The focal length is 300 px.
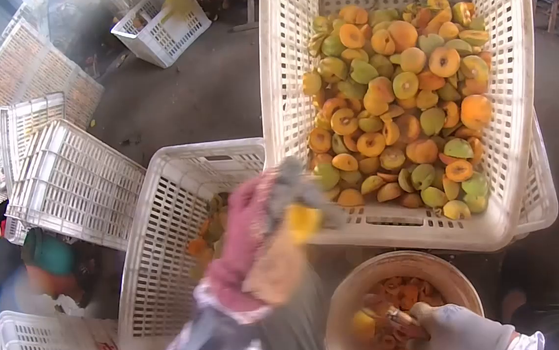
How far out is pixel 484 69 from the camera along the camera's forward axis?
0.37 m

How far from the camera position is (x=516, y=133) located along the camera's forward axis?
303 millimetres

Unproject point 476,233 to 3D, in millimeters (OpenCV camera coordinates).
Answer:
(282, 76, 365)

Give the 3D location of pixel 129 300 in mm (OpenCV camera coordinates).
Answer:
(-373, 266, 613)

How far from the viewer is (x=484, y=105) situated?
0.38 m

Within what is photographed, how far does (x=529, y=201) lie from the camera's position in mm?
427

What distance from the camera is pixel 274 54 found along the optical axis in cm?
39.7

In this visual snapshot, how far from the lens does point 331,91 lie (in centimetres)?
57.9

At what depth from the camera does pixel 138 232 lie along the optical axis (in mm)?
669

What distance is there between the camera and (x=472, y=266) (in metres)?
0.58

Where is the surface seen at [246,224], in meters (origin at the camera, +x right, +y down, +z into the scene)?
(-0.028, 0.040, 0.250)

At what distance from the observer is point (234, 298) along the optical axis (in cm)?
24.8

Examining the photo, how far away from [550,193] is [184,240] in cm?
86.4
